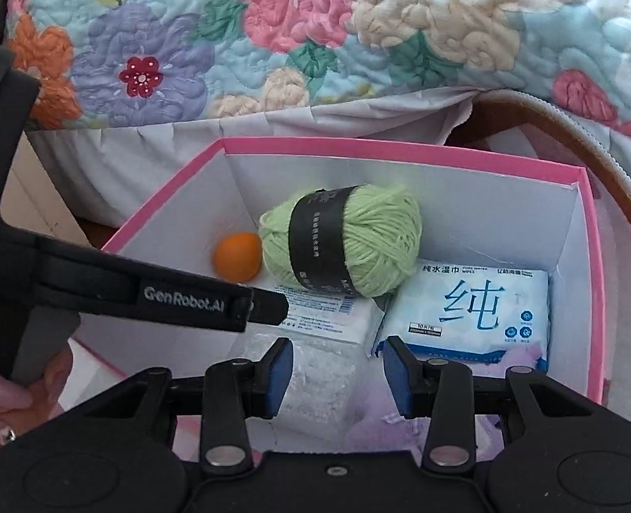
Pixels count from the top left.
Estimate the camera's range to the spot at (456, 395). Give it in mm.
around 76 mm
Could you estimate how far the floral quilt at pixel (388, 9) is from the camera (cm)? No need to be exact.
around 20 cm
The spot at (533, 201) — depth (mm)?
around 213 mm
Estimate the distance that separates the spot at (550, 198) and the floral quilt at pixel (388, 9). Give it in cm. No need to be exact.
around 16 cm
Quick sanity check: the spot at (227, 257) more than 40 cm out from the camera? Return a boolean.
false
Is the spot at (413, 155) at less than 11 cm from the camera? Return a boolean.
false
